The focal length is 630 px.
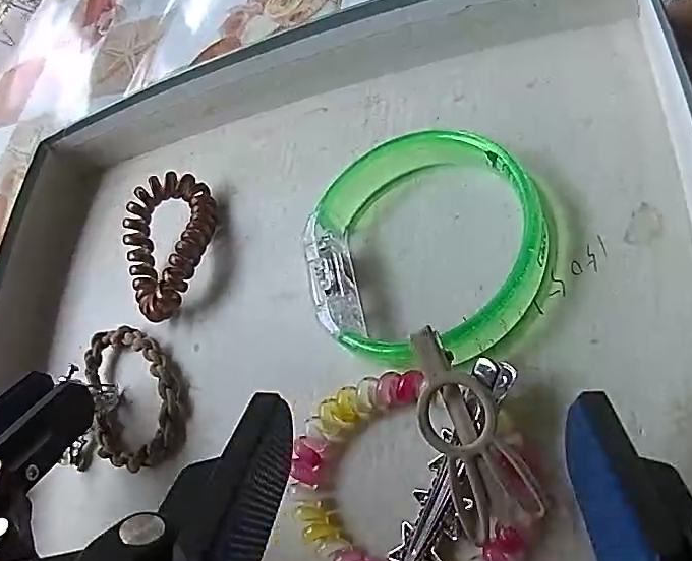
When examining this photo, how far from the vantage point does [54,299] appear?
28.6 cm

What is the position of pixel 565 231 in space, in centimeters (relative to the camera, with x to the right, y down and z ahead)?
(6.4, -1.4, 17.5)

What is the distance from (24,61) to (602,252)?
0.454 metres

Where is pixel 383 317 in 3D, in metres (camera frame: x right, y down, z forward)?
(0.011, 0.011, 0.192)

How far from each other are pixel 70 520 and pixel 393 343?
0.522ft

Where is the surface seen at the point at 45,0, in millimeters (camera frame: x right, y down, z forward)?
(-278, -244, 476)

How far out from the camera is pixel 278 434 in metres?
0.113

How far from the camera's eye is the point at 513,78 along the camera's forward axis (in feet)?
0.680

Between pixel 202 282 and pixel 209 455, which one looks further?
pixel 202 282

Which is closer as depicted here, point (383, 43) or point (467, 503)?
point (467, 503)

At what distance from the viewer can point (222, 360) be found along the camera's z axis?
0.216 meters

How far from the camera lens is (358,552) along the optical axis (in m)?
0.159

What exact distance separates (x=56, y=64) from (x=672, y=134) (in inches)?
15.80

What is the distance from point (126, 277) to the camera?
0.865 feet

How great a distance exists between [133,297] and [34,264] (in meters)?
0.074

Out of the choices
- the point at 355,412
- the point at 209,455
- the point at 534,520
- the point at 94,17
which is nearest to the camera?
the point at 534,520

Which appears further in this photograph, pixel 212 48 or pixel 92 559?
pixel 212 48

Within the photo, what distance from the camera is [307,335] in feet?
0.665

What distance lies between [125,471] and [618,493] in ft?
0.610

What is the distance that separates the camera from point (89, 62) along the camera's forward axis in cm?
37.7

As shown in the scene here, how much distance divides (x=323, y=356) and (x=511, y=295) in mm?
66

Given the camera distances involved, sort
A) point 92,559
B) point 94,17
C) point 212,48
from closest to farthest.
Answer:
point 92,559, point 212,48, point 94,17

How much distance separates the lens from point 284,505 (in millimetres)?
182
